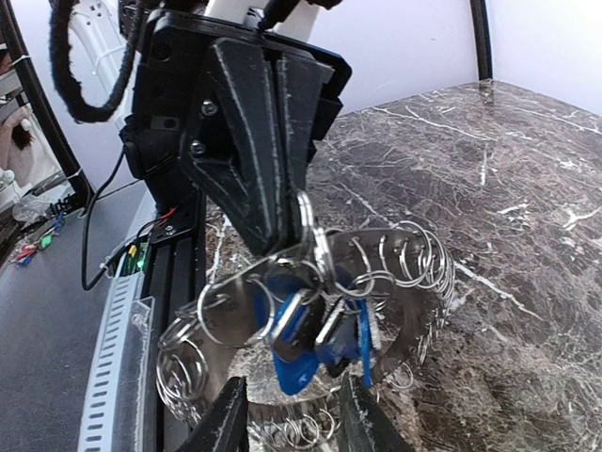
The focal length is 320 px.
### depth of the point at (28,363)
26.3 cm

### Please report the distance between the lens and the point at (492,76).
66.5 cm

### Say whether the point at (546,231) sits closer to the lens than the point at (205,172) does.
no

